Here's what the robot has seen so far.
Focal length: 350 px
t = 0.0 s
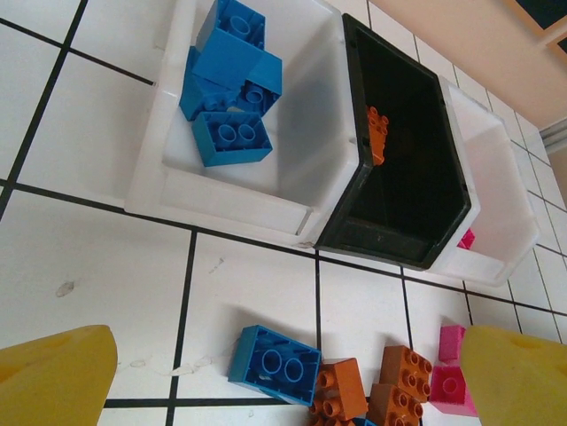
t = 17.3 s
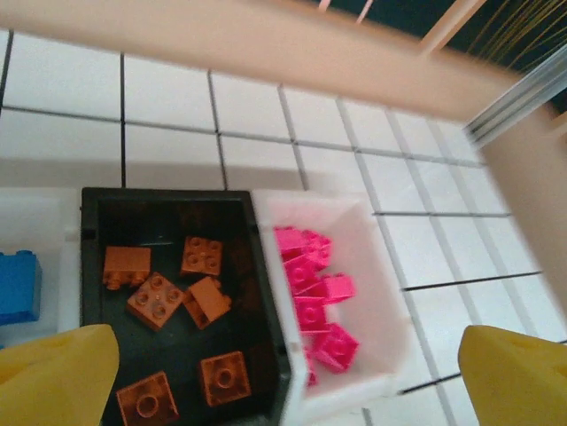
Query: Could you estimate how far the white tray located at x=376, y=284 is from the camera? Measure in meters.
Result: 0.315
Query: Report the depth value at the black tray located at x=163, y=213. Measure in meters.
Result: 0.262
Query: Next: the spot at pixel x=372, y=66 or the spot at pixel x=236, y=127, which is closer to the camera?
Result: spot at pixel x=236, y=127
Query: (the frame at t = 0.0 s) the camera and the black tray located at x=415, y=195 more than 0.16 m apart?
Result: Yes.
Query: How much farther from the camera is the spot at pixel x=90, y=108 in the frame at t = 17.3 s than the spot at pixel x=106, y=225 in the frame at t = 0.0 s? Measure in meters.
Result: 0.147
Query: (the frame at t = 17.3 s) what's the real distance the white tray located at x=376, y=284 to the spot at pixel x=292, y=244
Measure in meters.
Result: 0.084
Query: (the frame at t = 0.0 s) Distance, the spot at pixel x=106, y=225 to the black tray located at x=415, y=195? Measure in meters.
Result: 0.249
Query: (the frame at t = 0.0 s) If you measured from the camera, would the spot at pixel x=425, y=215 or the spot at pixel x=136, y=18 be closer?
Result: spot at pixel x=136, y=18
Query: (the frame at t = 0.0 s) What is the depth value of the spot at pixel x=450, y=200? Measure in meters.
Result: 0.284
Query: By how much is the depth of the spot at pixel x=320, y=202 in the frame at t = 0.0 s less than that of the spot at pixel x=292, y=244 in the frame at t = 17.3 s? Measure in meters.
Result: 0.108
